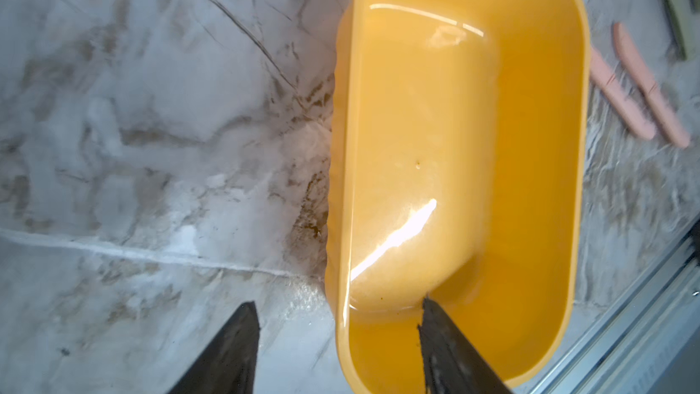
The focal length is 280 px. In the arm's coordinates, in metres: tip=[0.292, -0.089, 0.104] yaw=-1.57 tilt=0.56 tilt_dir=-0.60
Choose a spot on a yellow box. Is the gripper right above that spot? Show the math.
Yellow box: at (466, 110)
Where the gripper would land: (291, 236)
Gap right in the image ≈ 0.135 m
Gap up in the image ≈ 0.082 m
Image right, in the arm's axes = (cos(yaw), sin(yaw)) = (cos(-1.57), sin(-1.57)) = (0.001, -1.000)
Image up, in the arm's axes = (-sin(yaw), cos(yaw)) = (1.000, 0.001)
Move = gap right × image right + gap up × image up = 0.135 × (0.001, -1.000) + 0.082 × (1.000, 0.001) = (0.082, -0.135) m
New position = tip + move = (0.292, -0.089) + (0.082, -0.135) = (0.374, -0.224) m
Length of the move = √(0.082² + (-0.135)²) = 0.158 m
Lined up (within 0.02 m)? 0.158 ≥ 0.02, so no
